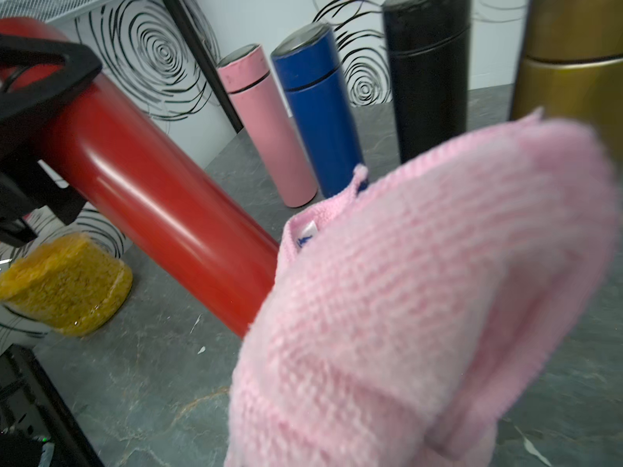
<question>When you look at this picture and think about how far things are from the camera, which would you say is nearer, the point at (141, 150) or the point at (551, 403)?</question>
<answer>the point at (141, 150)</answer>
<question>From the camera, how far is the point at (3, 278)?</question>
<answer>36.7 cm</answer>
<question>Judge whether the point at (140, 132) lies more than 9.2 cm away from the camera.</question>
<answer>yes</answer>
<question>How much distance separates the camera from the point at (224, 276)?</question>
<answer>15.7 cm</answer>
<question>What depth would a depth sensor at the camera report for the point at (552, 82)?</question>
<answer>13.9 cm</answer>
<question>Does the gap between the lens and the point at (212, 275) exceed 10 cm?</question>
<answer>yes</answer>
